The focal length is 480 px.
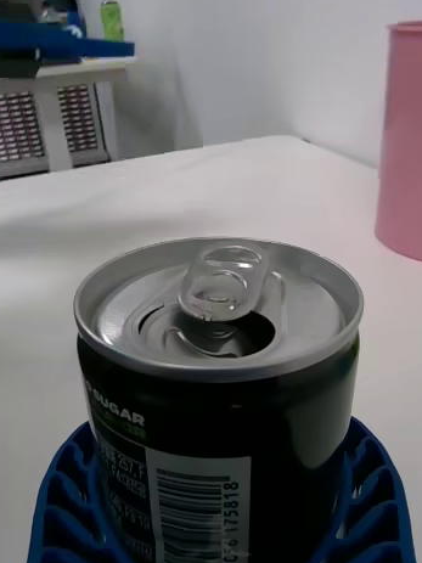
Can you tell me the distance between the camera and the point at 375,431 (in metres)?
0.313

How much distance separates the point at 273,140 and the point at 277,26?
227 mm

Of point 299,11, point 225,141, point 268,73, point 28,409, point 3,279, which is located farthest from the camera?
point 225,141

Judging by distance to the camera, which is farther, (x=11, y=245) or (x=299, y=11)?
(x=299, y=11)

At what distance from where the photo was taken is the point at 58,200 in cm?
73.3

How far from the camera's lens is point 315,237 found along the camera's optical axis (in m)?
0.561

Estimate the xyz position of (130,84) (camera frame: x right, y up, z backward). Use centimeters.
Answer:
(-38.5, 94.8, -225.8)

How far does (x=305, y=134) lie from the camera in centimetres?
94.9

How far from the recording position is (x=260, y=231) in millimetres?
588

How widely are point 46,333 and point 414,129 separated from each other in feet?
1.283

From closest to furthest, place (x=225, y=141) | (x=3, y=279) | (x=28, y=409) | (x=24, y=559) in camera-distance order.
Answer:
(x=24, y=559), (x=28, y=409), (x=3, y=279), (x=225, y=141)

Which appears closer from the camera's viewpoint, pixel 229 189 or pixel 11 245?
pixel 11 245

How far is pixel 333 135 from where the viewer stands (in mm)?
861

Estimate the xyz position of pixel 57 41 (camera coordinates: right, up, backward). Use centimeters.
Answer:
(-12.9, 20.2, -39.3)

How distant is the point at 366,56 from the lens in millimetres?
722

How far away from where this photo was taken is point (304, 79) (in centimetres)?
89.7

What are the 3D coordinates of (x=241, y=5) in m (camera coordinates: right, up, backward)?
(0.069, 0.627, -1.051)

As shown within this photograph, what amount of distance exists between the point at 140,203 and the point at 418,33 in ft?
1.379

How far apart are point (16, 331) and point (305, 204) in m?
0.404

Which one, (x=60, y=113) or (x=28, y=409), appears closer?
(x=28, y=409)

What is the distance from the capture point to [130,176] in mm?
810

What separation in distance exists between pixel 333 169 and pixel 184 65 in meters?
0.926

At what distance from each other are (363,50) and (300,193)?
261 millimetres
